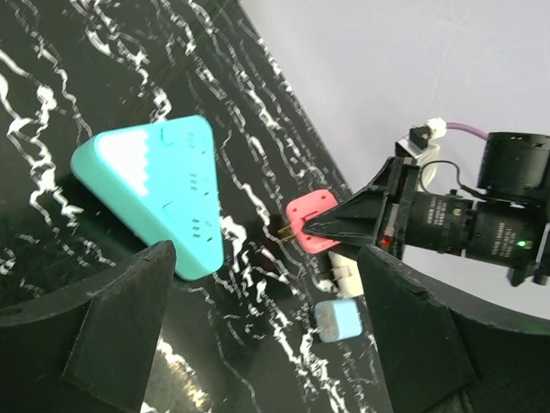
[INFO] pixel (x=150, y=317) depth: 4.8 in
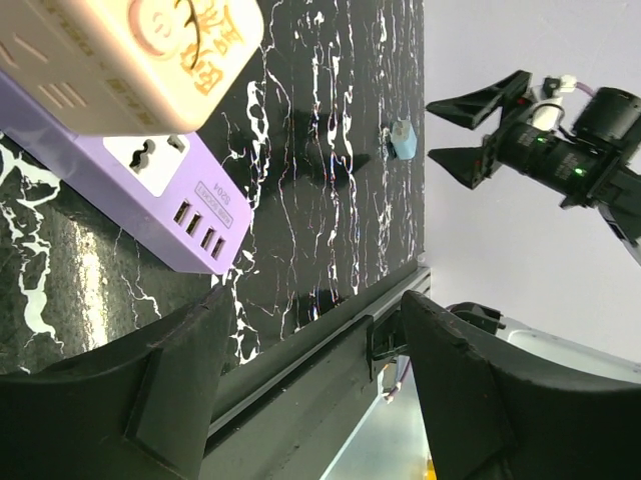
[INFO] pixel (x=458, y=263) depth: 32.3 in
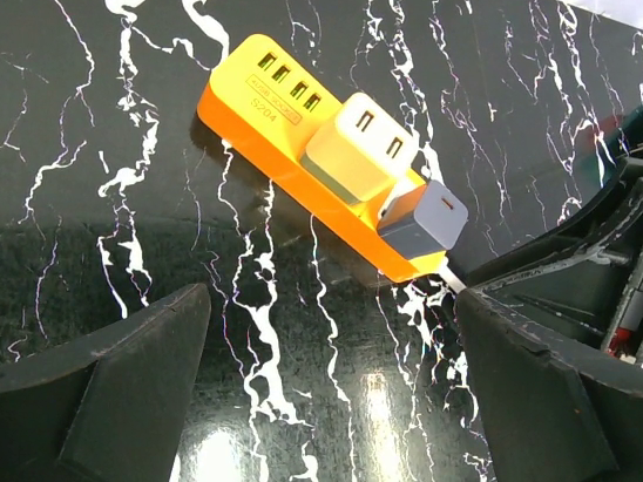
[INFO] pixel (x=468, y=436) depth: 11.0 in
